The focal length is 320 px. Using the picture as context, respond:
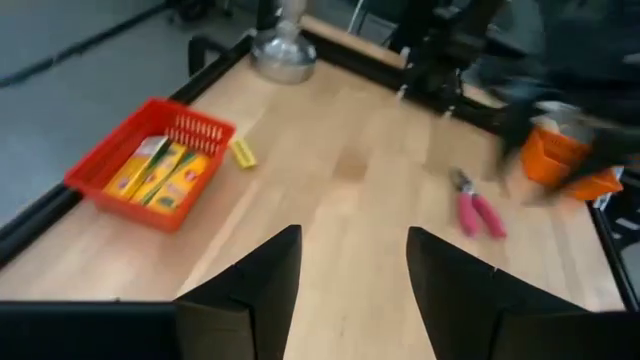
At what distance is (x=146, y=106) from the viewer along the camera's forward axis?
394mm

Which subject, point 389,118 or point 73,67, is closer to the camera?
point 389,118

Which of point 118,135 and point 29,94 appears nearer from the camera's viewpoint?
point 118,135

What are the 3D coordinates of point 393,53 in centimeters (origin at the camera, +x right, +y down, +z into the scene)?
(17.9, -33.0, 81.9)

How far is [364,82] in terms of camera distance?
0.690 meters

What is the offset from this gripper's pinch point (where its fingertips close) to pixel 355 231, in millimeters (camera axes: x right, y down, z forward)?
(33, 45, 320)

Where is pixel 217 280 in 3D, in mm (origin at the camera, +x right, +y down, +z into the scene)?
(-22, 20, 67)

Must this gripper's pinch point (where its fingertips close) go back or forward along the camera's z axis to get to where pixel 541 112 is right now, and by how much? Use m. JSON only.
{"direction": "forward", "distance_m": 0.175}

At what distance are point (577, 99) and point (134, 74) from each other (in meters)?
2.112

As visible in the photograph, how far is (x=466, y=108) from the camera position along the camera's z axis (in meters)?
0.694

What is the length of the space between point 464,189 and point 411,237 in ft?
1.541

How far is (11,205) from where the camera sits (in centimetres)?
119.6

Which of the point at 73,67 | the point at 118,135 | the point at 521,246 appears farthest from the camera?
the point at 73,67

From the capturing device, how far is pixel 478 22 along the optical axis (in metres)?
0.545

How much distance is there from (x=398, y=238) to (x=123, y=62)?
2081 millimetres

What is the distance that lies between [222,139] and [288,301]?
14.47 inches

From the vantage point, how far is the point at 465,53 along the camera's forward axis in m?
0.580

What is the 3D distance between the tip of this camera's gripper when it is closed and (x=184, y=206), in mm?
273

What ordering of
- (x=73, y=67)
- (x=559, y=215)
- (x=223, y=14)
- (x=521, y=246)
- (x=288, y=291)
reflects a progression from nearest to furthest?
(x=288, y=291)
(x=521, y=246)
(x=559, y=215)
(x=73, y=67)
(x=223, y=14)

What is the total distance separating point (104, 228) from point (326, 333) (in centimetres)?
25.8

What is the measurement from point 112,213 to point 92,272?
69 mm

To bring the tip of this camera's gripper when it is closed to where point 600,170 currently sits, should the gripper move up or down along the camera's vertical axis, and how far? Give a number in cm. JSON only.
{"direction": "up", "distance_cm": 3.0}

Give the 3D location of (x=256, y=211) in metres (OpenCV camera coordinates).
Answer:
(-0.083, 0.035, 0.406)

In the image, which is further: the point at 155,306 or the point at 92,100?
the point at 92,100

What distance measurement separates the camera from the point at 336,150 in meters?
0.525

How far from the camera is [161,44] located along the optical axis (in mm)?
2093

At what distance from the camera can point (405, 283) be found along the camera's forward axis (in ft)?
1.308
